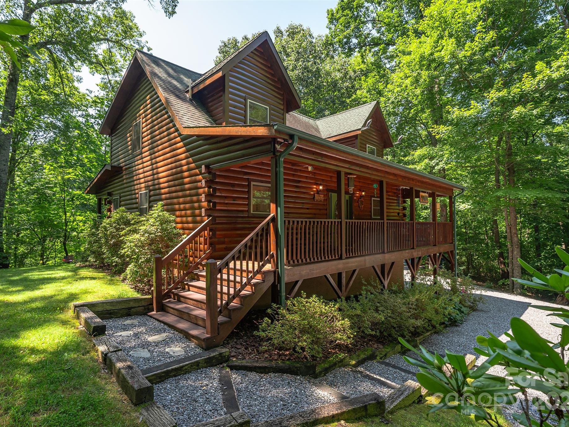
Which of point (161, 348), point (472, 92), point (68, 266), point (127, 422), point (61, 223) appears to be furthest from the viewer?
point (61, 223)

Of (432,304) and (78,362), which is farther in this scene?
(432,304)

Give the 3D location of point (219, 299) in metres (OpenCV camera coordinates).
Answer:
(-1.32, 1.76, 5.69)

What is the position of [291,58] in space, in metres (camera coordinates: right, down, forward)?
(0.66, -13.73, 24.55)

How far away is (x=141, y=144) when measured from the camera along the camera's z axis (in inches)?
431

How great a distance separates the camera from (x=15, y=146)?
59.1 feet

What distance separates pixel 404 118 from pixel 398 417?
19347mm

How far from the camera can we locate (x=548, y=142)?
46.0 feet

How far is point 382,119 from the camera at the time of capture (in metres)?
14.9

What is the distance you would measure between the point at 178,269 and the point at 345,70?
22965mm

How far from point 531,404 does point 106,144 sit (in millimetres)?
27214

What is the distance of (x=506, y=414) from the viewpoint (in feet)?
14.6

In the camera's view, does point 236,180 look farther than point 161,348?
Yes

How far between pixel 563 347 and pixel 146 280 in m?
8.28

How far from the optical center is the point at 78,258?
1710cm

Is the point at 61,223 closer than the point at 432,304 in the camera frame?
No

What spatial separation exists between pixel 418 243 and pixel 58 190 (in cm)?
2075

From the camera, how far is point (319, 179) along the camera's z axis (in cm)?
1063

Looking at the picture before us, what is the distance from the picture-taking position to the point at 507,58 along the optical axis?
14.3 meters

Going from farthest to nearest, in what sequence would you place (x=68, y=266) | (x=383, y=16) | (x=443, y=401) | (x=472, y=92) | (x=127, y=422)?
(x=383, y=16) > (x=472, y=92) > (x=68, y=266) > (x=127, y=422) > (x=443, y=401)

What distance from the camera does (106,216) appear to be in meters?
12.9

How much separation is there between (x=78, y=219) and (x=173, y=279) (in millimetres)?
16878

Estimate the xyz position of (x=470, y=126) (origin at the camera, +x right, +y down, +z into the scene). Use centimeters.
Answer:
(909, -424, 1342)
